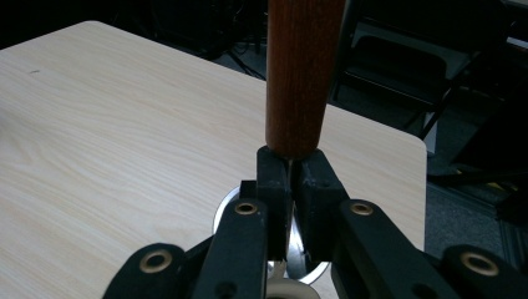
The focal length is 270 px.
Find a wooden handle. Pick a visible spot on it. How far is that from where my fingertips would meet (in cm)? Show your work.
Where the fingertips would meet: pixel (284, 165), depth ~ 11.2 cm
Wooden handle: pixel (305, 21), depth ~ 6.6 cm
Forward = object depth - fingertip depth = 6.6 - 11.2 = -4.6 cm
Right of the fingertips ~ 0.1 cm
Down from the fingertips ~ -3.8 cm
Total distance = sqrt(forward**2 + right**2 + down**2) = sqrt((-4.6)**2 + 0.1**2 + (-3.8)**2) = 6.0 cm
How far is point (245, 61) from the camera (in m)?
1.86
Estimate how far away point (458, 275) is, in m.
0.05
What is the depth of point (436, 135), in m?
1.53
